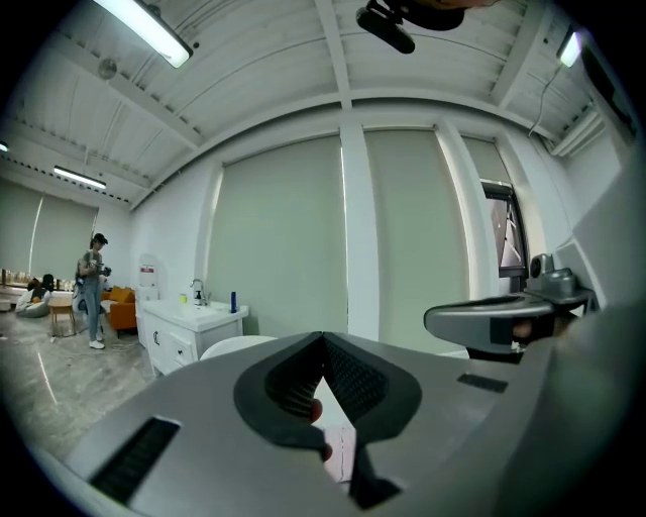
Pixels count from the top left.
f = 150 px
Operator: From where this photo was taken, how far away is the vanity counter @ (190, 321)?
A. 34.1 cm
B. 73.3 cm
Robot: B. 73.3 cm
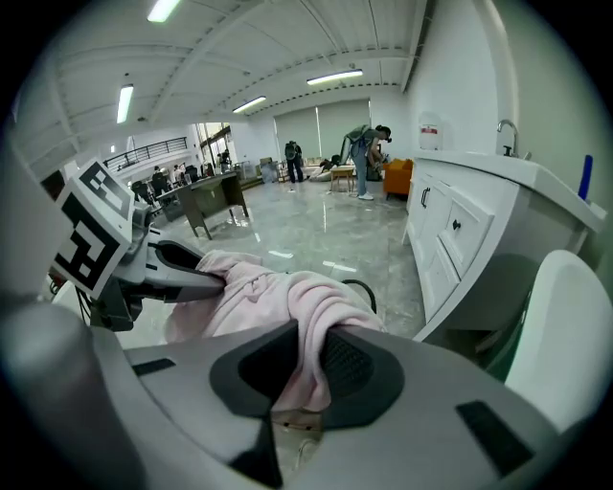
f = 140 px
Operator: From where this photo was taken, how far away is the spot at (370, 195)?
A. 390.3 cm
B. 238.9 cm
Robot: B. 238.9 cm
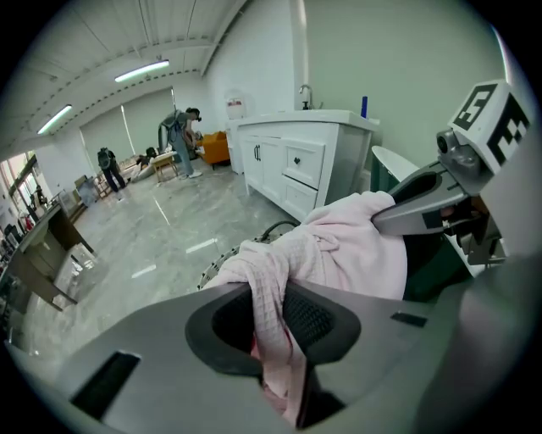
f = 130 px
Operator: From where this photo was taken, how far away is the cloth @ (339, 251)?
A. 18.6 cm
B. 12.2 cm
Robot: B. 12.2 cm
